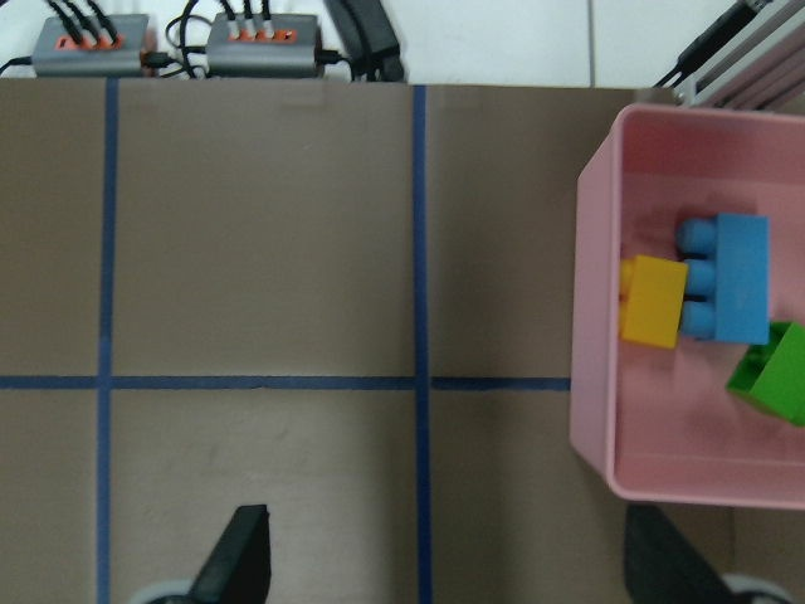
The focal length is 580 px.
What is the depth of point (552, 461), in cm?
44.4
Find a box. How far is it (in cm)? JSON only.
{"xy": [658, 424], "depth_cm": 44.4}
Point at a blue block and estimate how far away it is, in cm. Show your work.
Location: (727, 244)
Edges: (723, 214), (723, 341)
Size in the image = 341 - 214 = 127 px
Physical size ≈ 9.2 cm
Depth = focal length × physical size / size in the image = 580 × 9.2 / 127 = 42.0 cm
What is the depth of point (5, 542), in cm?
43.2
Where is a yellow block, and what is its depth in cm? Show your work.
Location: (652, 282)
Edges: (642, 343), (655, 258)
Size in the image = √((655 - 642)² + (343 - 258)²) = 86 px
Physical size ≈ 6.2 cm
Depth = focal length × physical size / size in the image = 580 × 6.2 / 86 = 41.8 cm
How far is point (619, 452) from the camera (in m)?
0.441
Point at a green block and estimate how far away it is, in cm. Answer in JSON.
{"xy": [770, 374], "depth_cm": 41.4}
